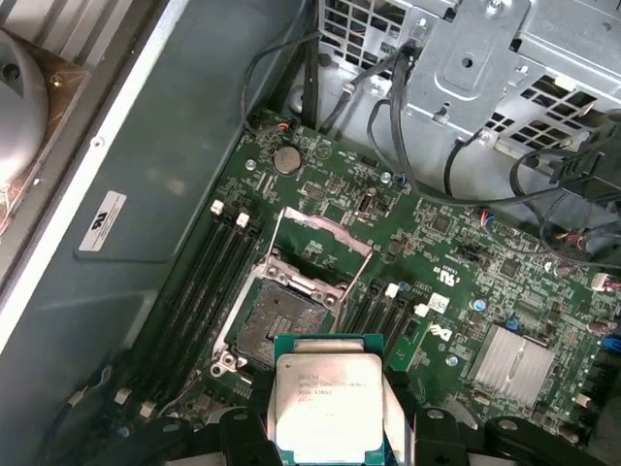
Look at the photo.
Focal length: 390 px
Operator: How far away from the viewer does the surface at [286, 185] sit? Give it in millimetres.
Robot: The camera is 288 mm from the surface at [286, 185].
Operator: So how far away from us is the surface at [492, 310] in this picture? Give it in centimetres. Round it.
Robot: Roughly 28 cm.
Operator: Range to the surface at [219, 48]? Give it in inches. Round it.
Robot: Somewhere near 8 in.
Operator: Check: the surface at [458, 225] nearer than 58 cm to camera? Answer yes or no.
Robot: Yes
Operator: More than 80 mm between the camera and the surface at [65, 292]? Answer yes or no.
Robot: Yes
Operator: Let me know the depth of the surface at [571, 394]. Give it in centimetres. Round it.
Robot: Somewhere near 27 cm.
